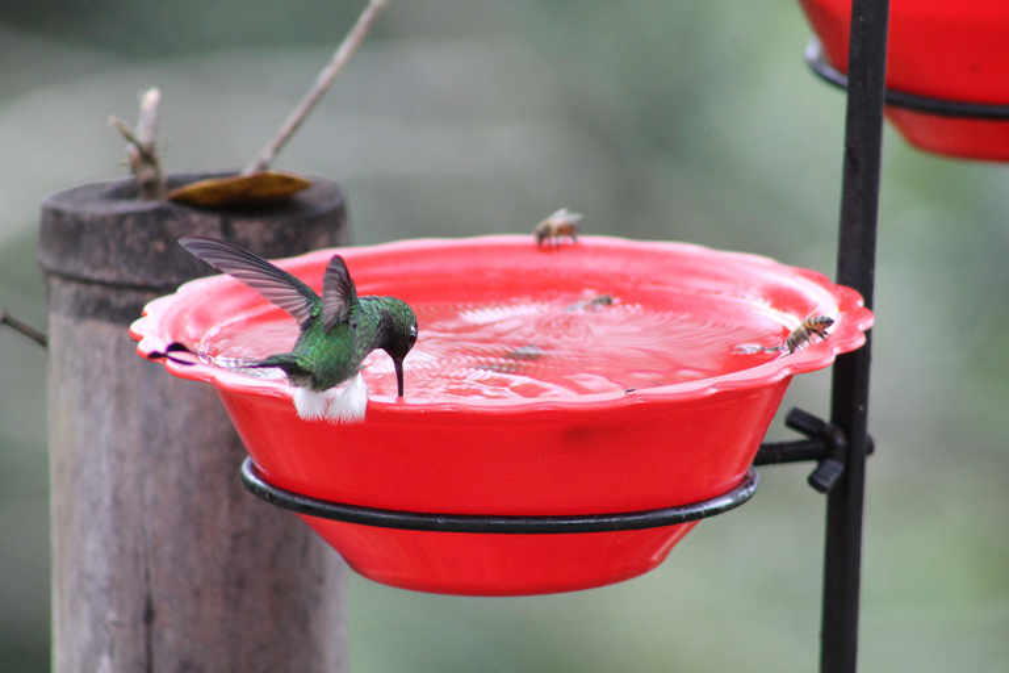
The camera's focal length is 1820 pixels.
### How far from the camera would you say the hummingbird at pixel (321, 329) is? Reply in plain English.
Close to 44.3 cm.

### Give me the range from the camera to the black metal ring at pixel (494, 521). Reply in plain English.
Roughly 42.1 cm from the viewpoint.

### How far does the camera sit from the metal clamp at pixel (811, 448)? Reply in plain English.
Estimated at 49.8 cm.

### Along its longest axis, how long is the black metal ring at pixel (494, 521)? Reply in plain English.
around 12.0 cm

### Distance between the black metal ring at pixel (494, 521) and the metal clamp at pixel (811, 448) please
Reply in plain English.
~11.6 cm

